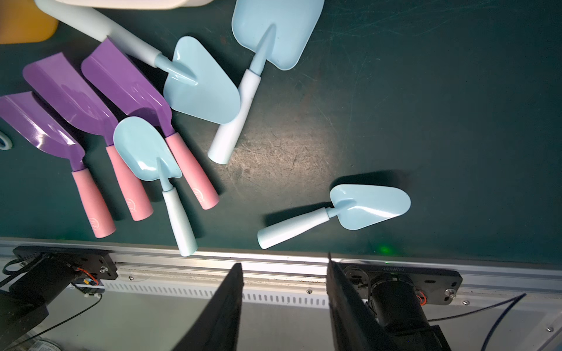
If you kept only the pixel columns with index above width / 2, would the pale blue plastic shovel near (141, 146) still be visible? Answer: no
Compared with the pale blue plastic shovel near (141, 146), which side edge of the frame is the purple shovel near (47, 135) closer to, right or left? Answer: left
